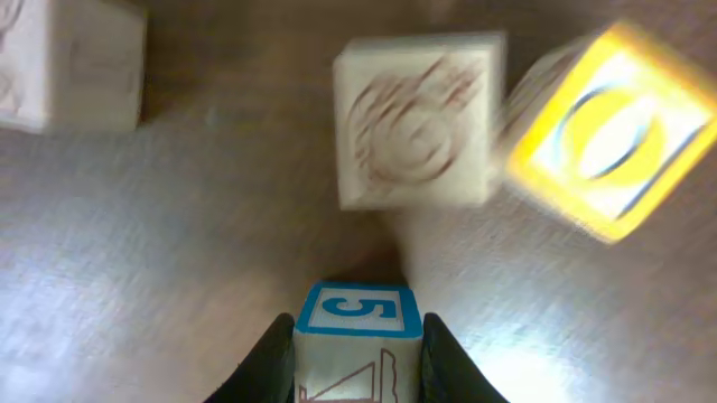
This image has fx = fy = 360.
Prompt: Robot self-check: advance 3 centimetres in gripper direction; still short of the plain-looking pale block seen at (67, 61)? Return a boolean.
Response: false

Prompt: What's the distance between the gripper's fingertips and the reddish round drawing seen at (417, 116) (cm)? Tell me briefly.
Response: I'd put it at 5.8 centimetres.

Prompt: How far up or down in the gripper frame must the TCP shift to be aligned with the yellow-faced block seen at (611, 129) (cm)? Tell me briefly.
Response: Move 5.5 centimetres up.

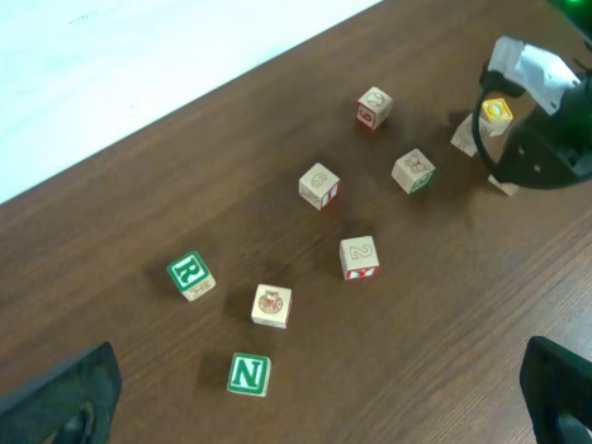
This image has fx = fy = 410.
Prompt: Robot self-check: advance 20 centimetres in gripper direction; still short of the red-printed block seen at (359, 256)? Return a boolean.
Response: true

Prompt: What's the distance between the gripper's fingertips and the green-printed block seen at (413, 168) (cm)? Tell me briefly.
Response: I'd put it at 35.9 centimetres.

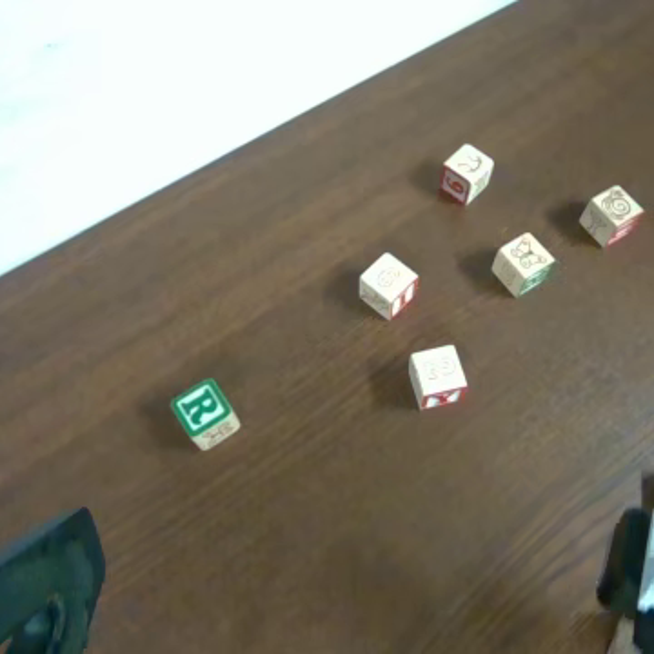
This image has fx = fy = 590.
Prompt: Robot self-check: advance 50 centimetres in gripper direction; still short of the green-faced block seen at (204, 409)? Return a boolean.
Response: false

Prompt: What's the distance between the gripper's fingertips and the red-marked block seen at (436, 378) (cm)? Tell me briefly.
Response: I'd put it at 29.5 centimetres.

